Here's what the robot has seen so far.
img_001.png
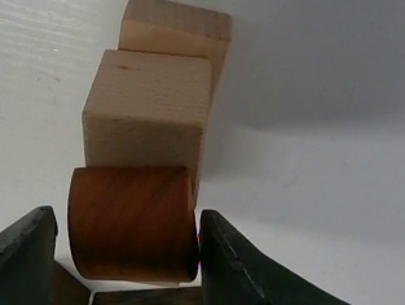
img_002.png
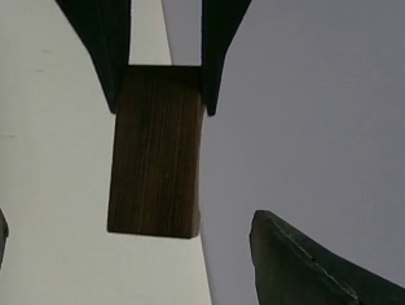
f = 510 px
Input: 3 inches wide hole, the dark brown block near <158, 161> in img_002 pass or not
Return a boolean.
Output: True
